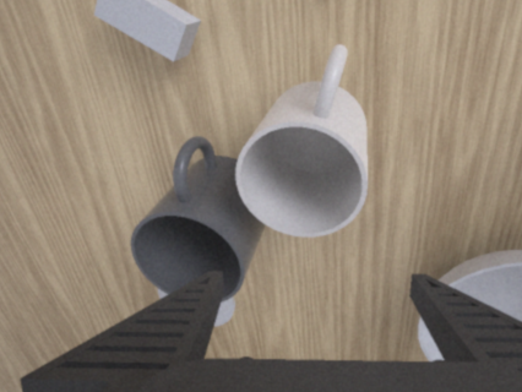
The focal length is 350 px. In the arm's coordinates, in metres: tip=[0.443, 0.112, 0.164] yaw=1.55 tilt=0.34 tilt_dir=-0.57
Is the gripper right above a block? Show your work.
Block: pixel (146, 16)
Where the gripper would land: (344, 108)
Offset right in the image ≈ -0.141 m
Offset up in the image ≈ 0.064 m
Image right, in the arm's axes = (cos(yaw), sin(yaw)) = (cos(1.55), sin(1.55)) = (0.021, 1.000)
Image up, in the arm's axes = (-sin(yaw), cos(yaw)) = (-1.000, 0.021)
Move = offset right * image right + offset up * image up = -0.141 * (0.021, 1.000) + 0.064 * (-1.000, 0.021) = (-0.067, -0.140) m
Target = tip + move = (0.443, 0.112) + (-0.067, -0.140) = (0.376, -0.028) m
Length of the move = sqrt((-0.067)^2 + (-0.140)^2) = 0.155 m
Lined up (within 0.02 m)? 0.155 >= 0.02, so no
